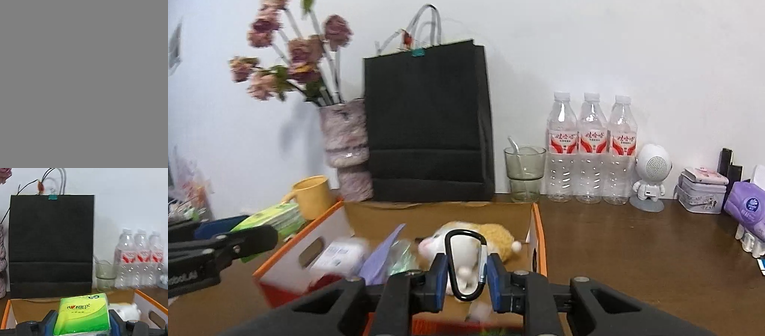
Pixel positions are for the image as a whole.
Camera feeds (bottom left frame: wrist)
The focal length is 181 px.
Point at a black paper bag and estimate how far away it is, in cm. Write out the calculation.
Pixel: (51, 245)
Edge pixels: (8, 246), (93, 246)
Size in the image = 93 - 8 = 85 px
Physical size ≈ 25.4 cm
Distance from the camera = focal length × physical size / size in the image = 181 × 25.4 / 85 = 54.1 cm
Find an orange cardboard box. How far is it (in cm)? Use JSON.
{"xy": [152, 307], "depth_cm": 40.6}
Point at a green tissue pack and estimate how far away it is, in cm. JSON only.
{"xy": [82, 318], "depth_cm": 13.9}
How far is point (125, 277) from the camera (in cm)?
67.4
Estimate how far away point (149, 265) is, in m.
0.667
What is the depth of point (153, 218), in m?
0.673
